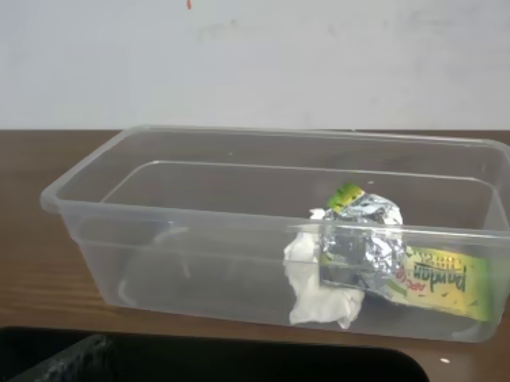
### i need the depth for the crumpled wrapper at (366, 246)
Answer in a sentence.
It's roughly 10.2 inches from the lens.

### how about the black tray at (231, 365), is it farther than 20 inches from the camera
Nope

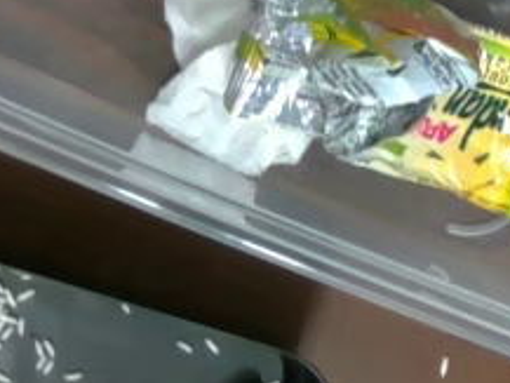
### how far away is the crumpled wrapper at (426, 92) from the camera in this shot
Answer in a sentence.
That's 7.3 inches.

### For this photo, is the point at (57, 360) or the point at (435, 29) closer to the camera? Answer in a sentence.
The point at (435, 29) is closer to the camera.

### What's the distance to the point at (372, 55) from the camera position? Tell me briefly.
7.0 inches from the camera.

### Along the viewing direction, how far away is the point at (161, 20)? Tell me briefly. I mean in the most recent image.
Approximately 10.0 inches.

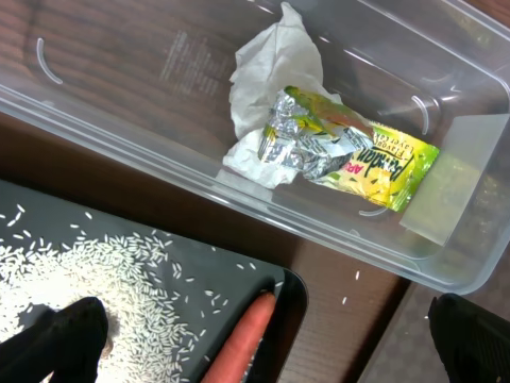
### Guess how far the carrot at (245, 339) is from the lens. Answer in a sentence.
That's 10.3 inches.

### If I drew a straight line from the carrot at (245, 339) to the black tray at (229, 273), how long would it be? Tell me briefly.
Straight line: 2.0 inches.

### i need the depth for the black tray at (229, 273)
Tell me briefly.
Estimated at 10.6 inches.

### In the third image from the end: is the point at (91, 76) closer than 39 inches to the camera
Yep

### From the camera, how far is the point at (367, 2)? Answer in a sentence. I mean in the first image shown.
That's 20.6 inches.

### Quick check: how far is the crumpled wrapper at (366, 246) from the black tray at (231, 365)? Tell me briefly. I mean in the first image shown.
Just about 4.2 inches.

